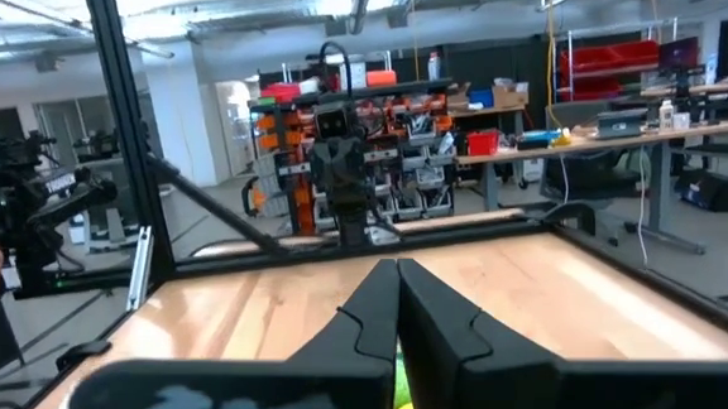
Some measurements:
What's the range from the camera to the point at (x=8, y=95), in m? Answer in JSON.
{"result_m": 4.288}
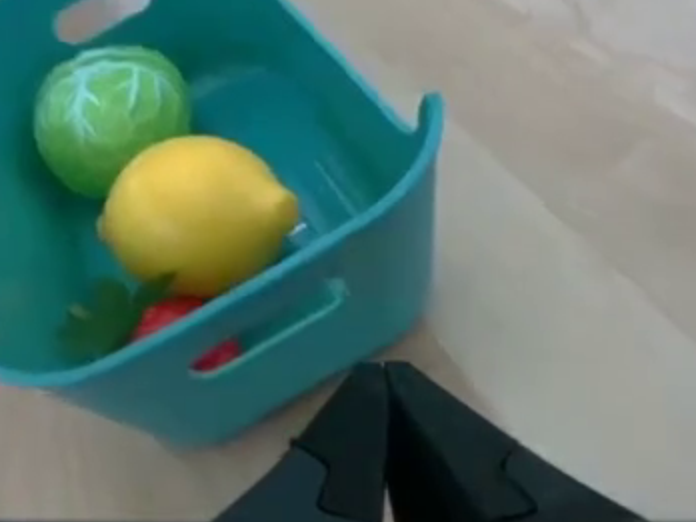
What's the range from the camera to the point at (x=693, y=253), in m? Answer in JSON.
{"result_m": 0.162}
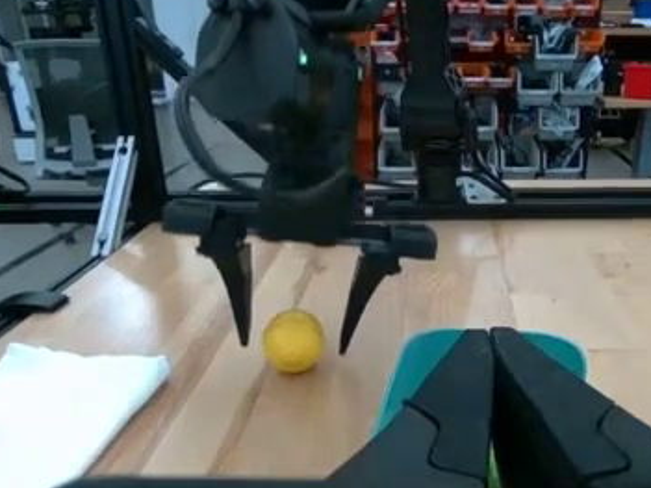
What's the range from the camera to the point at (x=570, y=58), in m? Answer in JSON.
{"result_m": 2.032}
